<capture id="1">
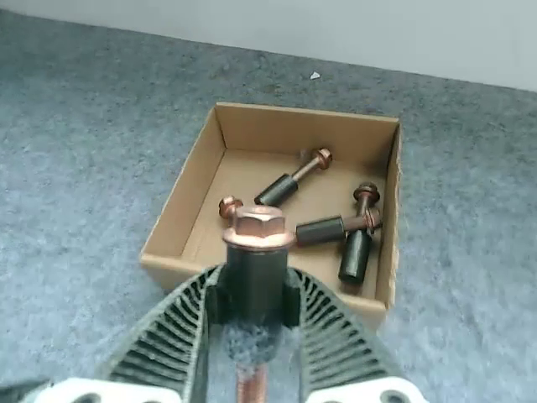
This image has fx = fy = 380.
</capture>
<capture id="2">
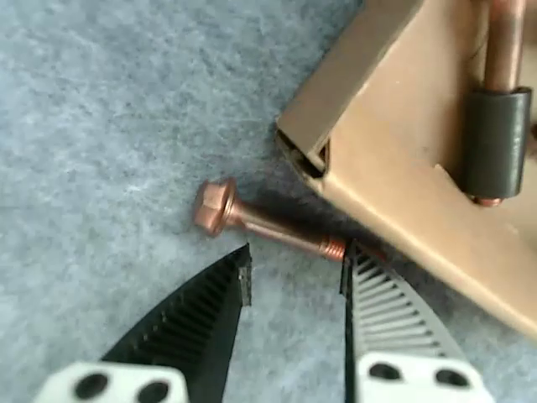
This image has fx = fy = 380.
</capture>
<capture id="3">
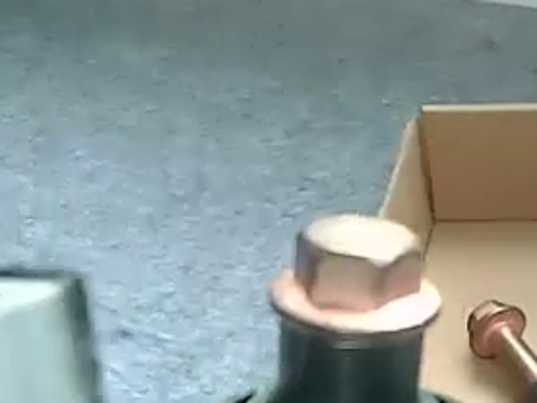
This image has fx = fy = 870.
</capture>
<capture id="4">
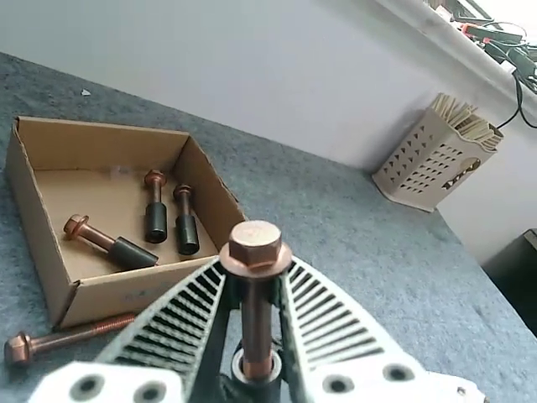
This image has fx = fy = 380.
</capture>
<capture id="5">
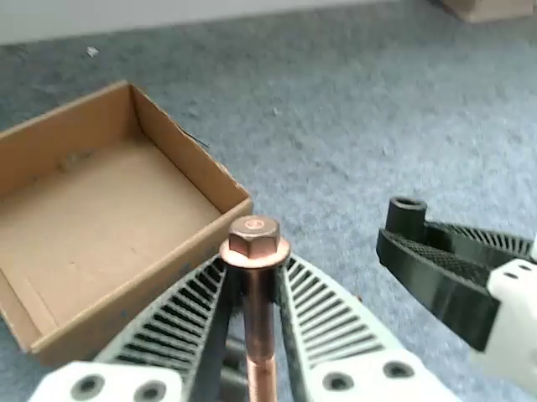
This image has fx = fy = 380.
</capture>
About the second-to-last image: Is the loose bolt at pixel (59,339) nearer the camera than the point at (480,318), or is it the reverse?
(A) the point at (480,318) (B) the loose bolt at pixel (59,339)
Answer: (B) the loose bolt at pixel (59,339)
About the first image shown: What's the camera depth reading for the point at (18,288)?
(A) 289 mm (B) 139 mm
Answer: (A) 289 mm
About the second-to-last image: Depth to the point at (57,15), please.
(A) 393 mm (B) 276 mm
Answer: (A) 393 mm
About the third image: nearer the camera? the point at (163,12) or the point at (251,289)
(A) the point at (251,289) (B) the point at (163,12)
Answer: (A) the point at (251,289)
